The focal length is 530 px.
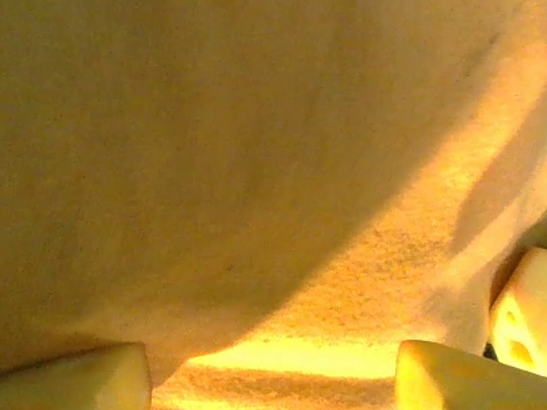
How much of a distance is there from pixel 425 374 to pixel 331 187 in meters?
0.034

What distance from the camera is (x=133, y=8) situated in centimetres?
6.5

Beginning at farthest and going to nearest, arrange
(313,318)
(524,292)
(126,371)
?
(524,292) > (313,318) > (126,371)

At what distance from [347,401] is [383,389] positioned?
0.033ft

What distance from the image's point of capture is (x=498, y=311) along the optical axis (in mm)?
152

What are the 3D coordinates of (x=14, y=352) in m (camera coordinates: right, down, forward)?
(-0.038, 0.021, 0.076)

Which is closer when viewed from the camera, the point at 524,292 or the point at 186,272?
the point at 186,272

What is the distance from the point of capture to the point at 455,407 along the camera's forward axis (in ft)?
0.226

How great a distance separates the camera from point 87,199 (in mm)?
72

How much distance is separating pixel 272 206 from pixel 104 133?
3.2 centimetres

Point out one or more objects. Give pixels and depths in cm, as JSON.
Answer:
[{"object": "cloth", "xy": [260, 122], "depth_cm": 8.2}]

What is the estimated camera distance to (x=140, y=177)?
75 mm

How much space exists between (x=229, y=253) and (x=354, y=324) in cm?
3.5

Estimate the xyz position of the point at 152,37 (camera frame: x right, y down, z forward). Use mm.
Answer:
(-16, -22, 68)

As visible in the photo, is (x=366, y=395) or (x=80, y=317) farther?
(x=366, y=395)

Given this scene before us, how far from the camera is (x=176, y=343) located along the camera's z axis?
0.311ft

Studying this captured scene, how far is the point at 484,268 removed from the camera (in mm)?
134

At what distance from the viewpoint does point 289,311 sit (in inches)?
4.07
